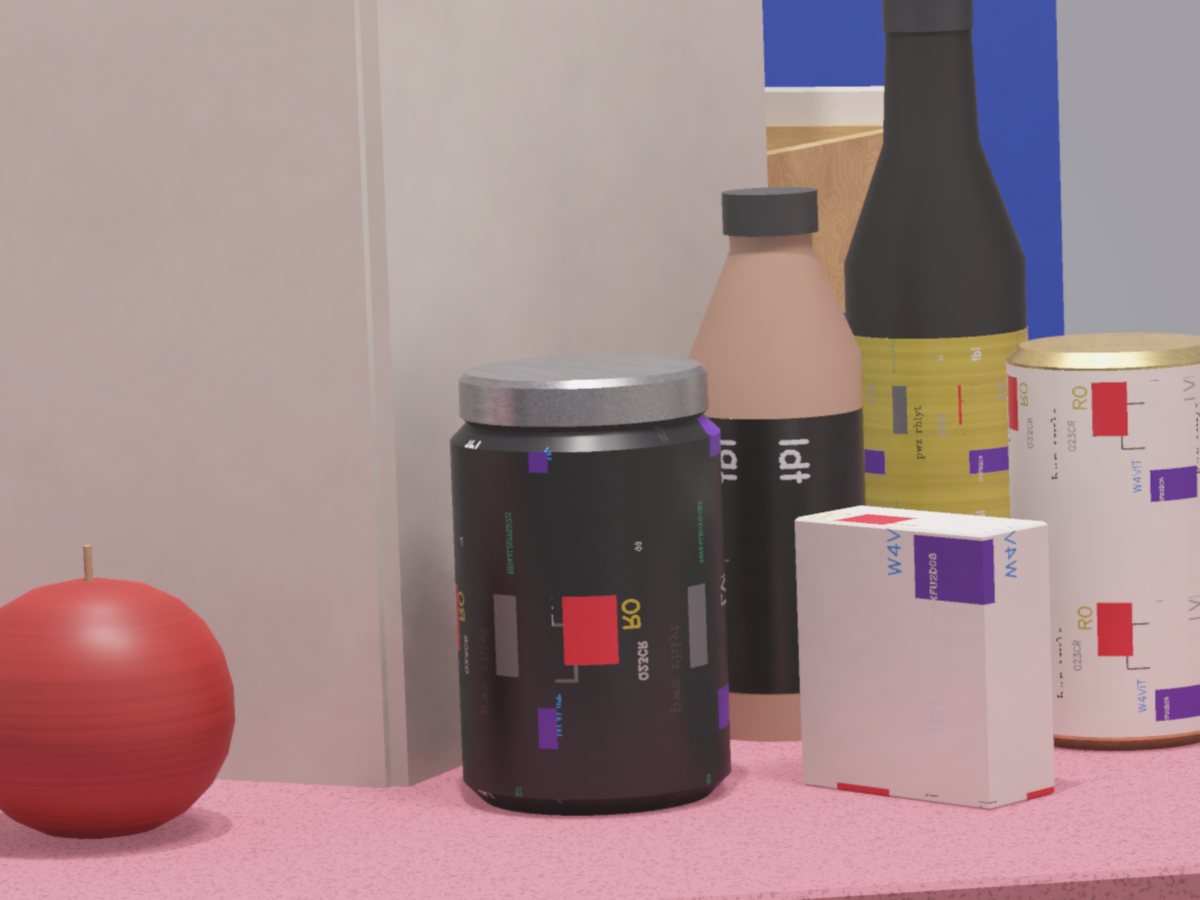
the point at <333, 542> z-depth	162 cm
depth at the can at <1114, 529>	162 cm
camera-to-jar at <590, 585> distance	155 cm
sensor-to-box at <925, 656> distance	156 cm
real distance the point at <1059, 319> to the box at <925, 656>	227 cm
